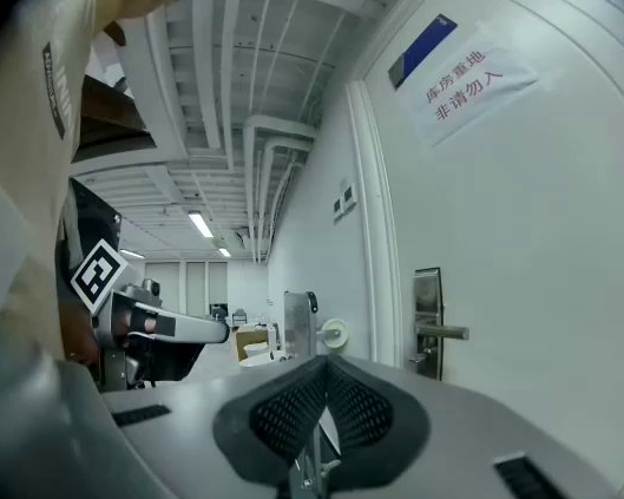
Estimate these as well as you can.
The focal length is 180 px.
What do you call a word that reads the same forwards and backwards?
A palindrome
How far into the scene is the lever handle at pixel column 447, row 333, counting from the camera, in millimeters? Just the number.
239
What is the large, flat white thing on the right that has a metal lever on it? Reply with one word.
Door
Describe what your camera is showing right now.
My gripper's dark, ridged fingers are in front of a white door with a metal handle, in a white room with exposed ceiling pipes and another piece of robotic-looking equipment on the left.
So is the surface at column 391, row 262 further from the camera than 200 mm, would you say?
yes
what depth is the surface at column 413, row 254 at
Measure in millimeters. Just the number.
413
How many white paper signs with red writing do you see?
Just one
